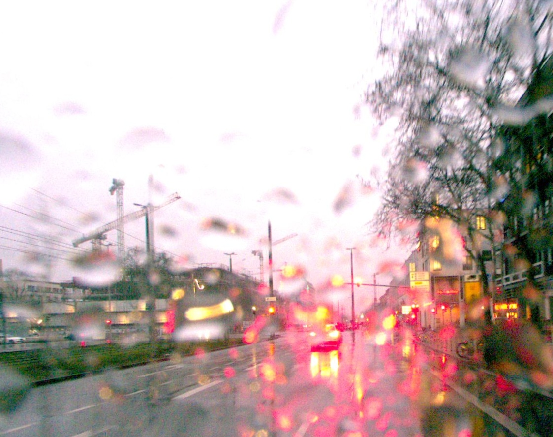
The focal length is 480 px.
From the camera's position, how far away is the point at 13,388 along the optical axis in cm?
1248

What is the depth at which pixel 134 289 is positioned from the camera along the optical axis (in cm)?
4855

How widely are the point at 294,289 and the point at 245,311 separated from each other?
5.61 m

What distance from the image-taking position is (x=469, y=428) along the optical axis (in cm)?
1732

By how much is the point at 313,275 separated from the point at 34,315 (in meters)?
29.3

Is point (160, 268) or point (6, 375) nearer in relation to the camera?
point (6, 375)

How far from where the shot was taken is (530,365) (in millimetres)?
14375

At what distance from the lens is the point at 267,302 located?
5129 centimetres

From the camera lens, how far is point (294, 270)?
51655 millimetres

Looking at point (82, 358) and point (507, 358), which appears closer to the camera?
point (507, 358)

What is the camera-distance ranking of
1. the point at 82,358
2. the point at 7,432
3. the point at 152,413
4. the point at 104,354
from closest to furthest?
1. the point at 7,432
2. the point at 152,413
3. the point at 82,358
4. the point at 104,354

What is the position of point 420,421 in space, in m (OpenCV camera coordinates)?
(14.83, 20.63, 45.35)

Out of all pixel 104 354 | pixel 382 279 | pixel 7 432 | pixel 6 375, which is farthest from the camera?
pixel 382 279

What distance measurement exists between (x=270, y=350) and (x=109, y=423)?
43780 mm

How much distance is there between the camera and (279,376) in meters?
49.6

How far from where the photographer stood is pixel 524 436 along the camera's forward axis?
5374 millimetres

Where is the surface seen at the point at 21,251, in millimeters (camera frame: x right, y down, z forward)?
(-7889, 1241, 17172)

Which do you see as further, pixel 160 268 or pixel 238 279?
pixel 238 279

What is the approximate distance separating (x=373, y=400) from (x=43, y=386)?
1582 inches

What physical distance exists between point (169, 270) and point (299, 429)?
21.1 meters

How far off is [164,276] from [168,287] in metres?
0.56

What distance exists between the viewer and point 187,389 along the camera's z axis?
1117 cm

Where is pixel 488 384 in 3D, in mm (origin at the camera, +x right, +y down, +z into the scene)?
(8488, 6488, 17359)
